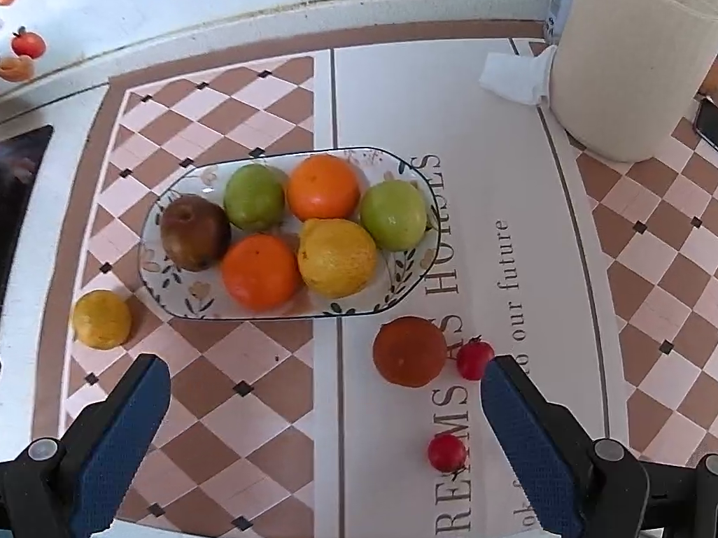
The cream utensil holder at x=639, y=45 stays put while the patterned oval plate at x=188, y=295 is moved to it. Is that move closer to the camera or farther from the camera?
closer
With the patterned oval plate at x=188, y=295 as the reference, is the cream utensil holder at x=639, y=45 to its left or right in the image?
right
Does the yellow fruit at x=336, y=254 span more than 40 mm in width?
yes
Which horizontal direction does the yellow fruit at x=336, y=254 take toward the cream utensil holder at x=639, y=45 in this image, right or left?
right
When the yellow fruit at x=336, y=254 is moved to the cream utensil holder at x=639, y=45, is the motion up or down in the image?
up
